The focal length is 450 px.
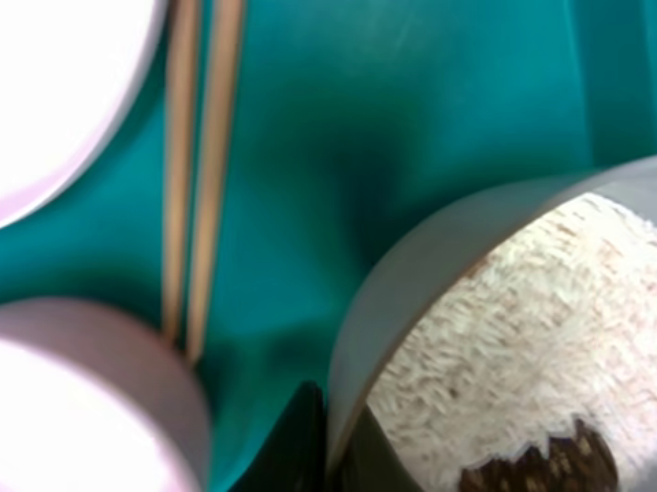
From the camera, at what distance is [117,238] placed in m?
0.147

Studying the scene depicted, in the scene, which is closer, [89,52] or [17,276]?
[89,52]

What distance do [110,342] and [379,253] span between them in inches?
3.44

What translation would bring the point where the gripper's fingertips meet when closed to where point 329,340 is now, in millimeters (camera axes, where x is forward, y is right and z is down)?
(62, 1, -1)

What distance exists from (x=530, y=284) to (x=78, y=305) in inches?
5.60

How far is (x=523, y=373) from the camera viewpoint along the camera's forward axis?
0.127 meters

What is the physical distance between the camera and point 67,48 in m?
0.127

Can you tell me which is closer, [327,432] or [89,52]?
[327,432]

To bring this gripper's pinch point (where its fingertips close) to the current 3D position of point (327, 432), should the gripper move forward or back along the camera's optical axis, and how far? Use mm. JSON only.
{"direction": "back", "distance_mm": 20}

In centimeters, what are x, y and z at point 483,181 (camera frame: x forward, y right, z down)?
(13.9, 4.9, -2.0)

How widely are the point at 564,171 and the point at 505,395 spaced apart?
7.1 centimetres

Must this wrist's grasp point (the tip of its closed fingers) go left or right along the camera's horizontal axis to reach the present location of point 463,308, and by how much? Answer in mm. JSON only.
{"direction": "right", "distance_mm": 38}

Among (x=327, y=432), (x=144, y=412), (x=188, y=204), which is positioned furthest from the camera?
(x=188, y=204)

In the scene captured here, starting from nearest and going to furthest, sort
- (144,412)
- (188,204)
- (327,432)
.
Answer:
(327,432)
(144,412)
(188,204)

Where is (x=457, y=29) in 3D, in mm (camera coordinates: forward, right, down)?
(126, 37, -62)

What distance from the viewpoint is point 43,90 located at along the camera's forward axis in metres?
0.131

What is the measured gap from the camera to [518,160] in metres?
0.137

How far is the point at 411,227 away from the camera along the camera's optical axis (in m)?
0.144

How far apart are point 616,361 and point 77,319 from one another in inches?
6.30

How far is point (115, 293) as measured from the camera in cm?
15.3

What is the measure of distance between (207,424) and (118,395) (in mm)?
47

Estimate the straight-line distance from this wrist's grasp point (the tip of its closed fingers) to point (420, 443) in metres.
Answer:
0.046

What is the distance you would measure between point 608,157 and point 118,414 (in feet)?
0.513

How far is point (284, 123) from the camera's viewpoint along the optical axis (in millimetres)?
135

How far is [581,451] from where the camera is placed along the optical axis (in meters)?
0.129

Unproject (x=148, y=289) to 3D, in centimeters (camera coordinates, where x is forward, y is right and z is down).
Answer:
(15.2, -6.2, 1.5)

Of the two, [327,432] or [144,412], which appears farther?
[144,412]
